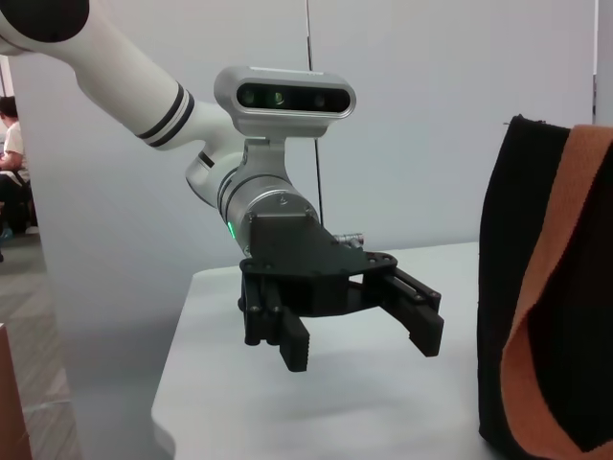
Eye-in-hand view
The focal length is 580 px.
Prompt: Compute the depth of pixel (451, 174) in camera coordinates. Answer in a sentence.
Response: It's about 0.847 m away.

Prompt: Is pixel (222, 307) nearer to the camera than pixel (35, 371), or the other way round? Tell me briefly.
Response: pixel (222, 307)

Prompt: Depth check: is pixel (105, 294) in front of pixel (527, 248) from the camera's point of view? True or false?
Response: False.

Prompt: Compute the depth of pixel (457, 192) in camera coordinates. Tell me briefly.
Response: 0.856 m from the camera.

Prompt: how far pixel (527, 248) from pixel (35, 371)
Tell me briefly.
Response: Roughly 2.106 m.

